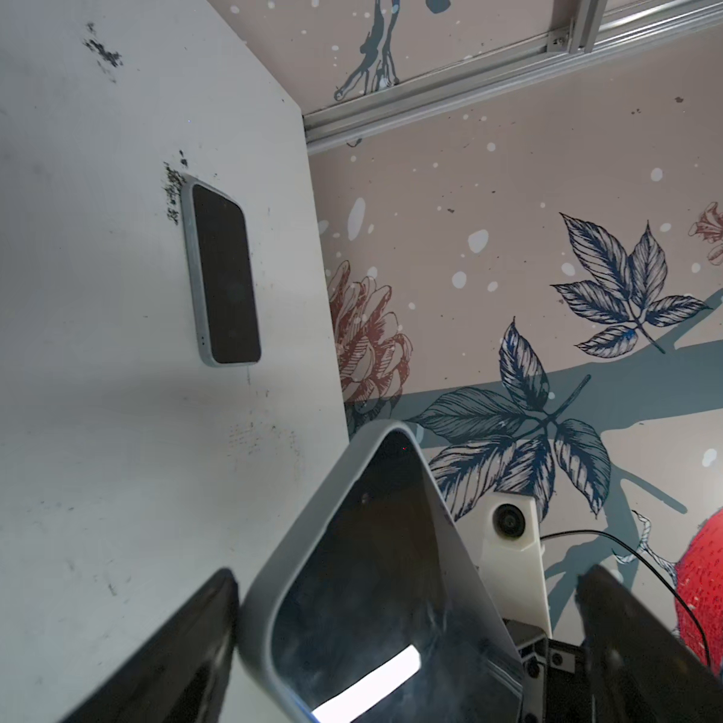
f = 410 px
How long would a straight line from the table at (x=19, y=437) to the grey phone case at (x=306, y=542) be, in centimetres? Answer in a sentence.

As the crow flies, the table at (x=19, y=437) to the grey phone case at (x=306, y=542) is 21.2 centimetres.

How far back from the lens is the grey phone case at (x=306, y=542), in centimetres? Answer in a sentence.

From the lens, the grey phone case at (x=306, y=542) is about 8.7 centimetres away.

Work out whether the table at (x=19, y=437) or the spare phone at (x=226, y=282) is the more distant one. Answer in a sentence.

When the table at (x=19, y=437) and the spare phone at (x=226, y=282) are compared by camera distance, the farther is the spare phone.

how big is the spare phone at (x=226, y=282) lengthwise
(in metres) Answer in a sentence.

In real life, the spare phone at (x=226, y=282) is about 0.153 metres long.

